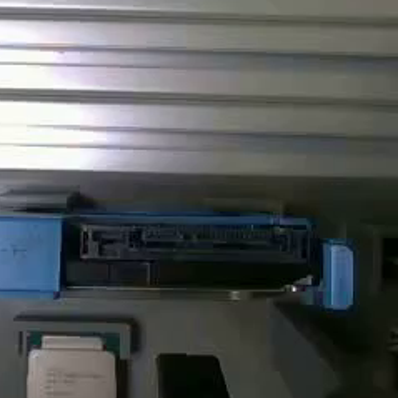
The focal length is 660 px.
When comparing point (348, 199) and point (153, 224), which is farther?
point (348, 199)

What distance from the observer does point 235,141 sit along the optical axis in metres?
0.33

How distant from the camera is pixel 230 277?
0.17 m

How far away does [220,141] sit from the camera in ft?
1.07

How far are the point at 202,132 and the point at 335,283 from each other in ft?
0.56

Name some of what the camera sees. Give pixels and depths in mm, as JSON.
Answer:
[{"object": "cpu", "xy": [72, 376], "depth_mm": 307}, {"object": "hard drive", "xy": [125, 256], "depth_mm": 171}]

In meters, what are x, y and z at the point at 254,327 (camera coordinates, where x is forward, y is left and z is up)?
(0.326, -0.026, -0.063)

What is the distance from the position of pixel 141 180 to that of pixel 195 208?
0.03 metres

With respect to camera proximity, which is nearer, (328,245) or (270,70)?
(328,245)

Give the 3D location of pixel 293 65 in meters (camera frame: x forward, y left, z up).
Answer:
(0.325, -0.046, 0.065)

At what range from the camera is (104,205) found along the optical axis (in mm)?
321

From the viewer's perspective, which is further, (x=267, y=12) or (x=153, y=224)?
(x=267, y=12)

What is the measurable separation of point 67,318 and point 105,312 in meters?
0.02

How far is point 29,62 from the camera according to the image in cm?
31.5

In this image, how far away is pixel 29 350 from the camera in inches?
12.14

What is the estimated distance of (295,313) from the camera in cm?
31.2

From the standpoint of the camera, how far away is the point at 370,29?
1.072ft

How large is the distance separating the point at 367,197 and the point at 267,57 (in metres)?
0.08
